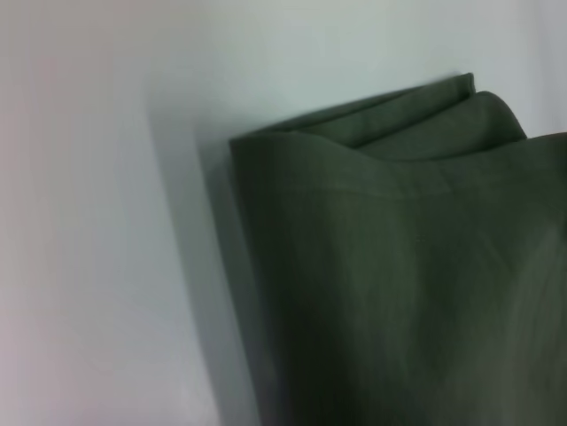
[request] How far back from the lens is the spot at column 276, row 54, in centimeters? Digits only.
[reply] 22
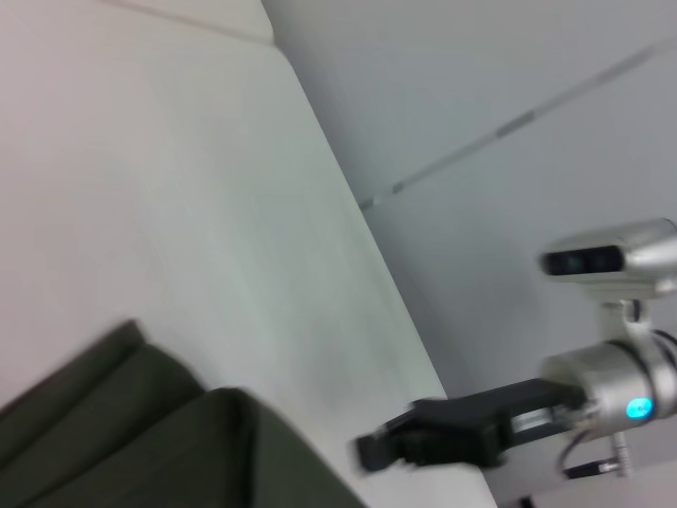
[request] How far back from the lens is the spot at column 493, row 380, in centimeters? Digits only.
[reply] 73
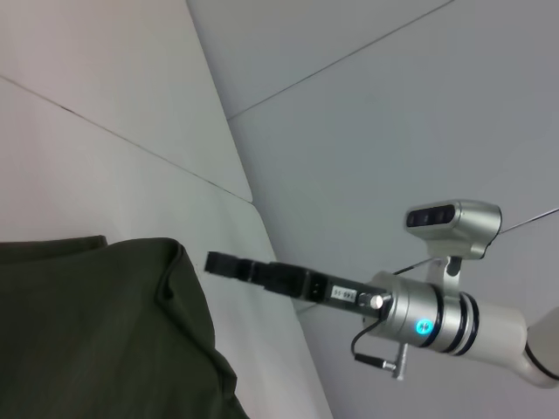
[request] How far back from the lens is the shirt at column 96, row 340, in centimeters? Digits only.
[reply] 33
